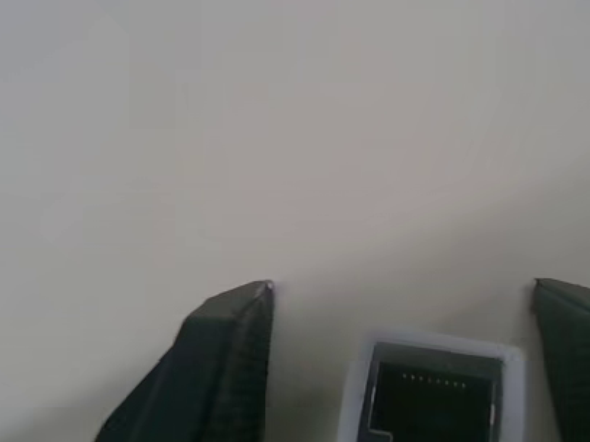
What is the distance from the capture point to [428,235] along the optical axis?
11.0 cm

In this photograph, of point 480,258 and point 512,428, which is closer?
point 512,428

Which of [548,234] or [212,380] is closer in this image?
[212,380]

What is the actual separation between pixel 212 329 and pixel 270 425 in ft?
0.076

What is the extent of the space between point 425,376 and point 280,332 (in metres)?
0.031

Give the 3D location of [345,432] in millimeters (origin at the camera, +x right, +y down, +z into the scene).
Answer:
(7, 28, 75)

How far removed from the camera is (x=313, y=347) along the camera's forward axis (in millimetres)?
100

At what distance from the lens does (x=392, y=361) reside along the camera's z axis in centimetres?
8.0

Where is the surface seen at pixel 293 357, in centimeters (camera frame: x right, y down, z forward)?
(0.0, 2.4, 9.9)

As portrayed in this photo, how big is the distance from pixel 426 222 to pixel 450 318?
0.068 ft

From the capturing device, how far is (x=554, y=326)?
92 millimetres

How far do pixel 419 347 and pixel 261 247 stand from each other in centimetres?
4.6

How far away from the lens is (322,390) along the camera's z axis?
9.5 cm

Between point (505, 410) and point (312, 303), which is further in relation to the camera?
point (312, 303)

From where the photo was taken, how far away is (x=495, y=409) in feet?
0.236

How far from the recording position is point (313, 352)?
0.099m

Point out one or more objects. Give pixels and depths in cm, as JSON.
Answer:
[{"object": "white coupler", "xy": [429, 423], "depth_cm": 7.7}]

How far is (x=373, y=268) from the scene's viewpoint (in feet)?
0.353
